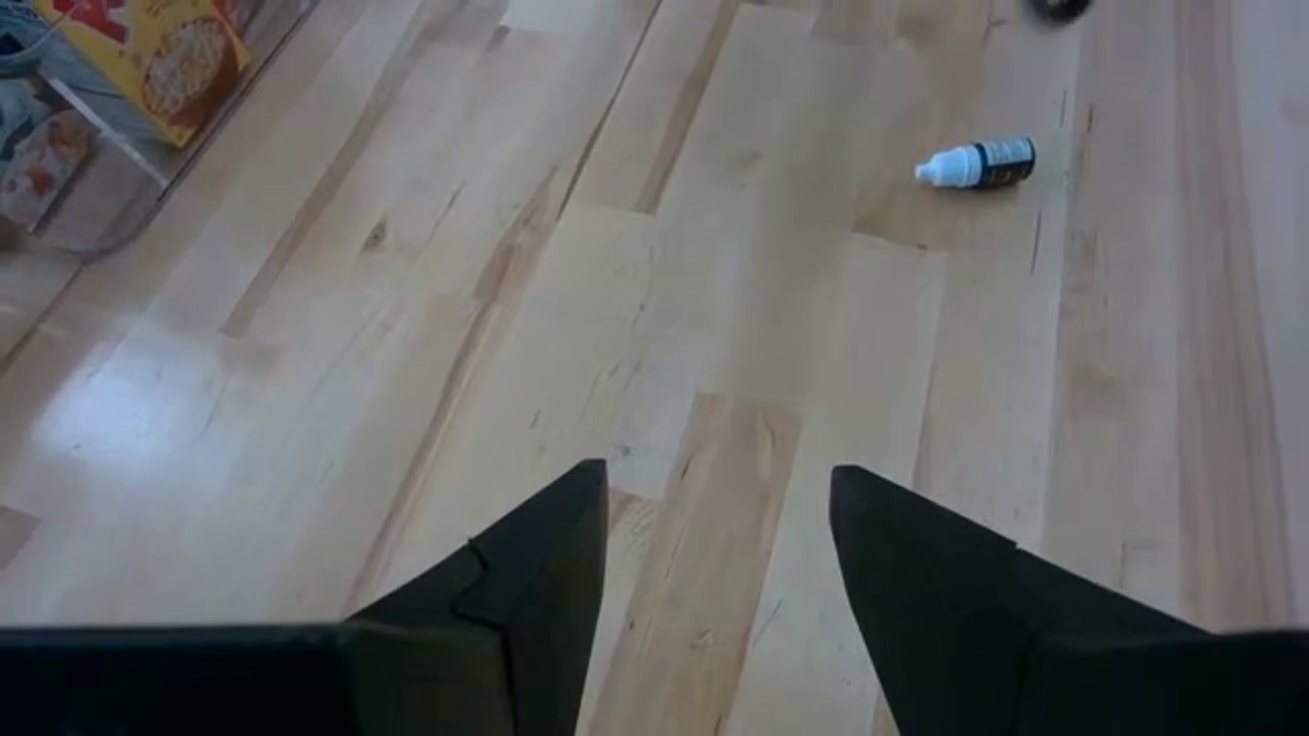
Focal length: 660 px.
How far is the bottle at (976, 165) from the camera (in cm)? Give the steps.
Actual span ≈ 4.9 cm
Edge pixels: (916, 173), (1034, 158)
Span in pixels = √((1034 − 916)² + (173 − 158)²) = 119 px
Depth = focal length × actual span / span in pixels = 660 × 4.9 / 119 = 27.2 cm
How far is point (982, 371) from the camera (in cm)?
26.0
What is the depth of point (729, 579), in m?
0.234
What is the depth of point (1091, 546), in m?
0.228
